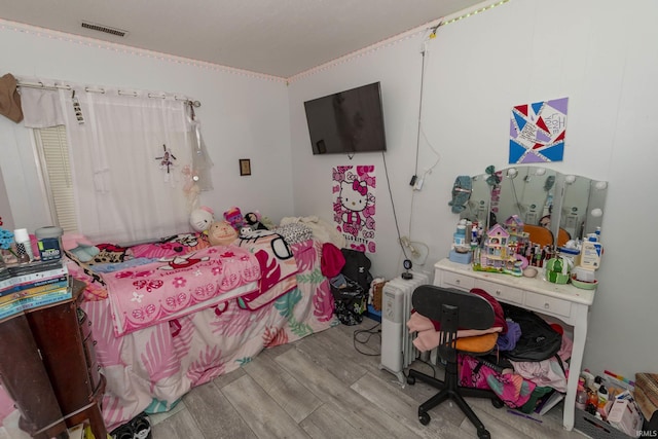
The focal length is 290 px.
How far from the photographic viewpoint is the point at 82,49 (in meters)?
2.20

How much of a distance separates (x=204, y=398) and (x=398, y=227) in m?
1.95

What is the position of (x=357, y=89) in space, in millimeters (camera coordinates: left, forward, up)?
(-236, 2451, 1080)

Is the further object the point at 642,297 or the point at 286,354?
the point at 286,354

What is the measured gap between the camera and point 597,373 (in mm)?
1819

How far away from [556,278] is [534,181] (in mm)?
611

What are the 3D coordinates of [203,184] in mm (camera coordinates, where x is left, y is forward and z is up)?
(1225, 2859, 340)

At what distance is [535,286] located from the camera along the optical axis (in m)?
1.68

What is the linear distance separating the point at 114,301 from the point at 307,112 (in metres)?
2.26

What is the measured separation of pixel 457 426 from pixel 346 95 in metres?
2.49

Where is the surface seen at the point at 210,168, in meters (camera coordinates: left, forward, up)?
(1.17, 2.90, 0.51)

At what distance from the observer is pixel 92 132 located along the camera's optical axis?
7.43 ft

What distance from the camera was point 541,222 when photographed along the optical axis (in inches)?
75.0

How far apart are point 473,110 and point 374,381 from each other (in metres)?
2.02

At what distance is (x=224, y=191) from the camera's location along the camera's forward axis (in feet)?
10.0

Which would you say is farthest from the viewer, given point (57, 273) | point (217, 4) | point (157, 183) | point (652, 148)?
point (157, 183)

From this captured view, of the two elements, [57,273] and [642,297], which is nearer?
[57,273]

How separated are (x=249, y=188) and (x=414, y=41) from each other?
211 centimetres

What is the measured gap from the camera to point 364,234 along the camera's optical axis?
2934 millimetres

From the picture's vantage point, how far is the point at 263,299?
92.7 inches

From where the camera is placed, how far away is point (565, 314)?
159 cm

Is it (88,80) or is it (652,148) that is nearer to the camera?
(652,148)

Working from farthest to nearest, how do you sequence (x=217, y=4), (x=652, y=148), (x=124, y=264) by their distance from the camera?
(x=124, y=264), (x=217, y=4), (x=652, y=148)
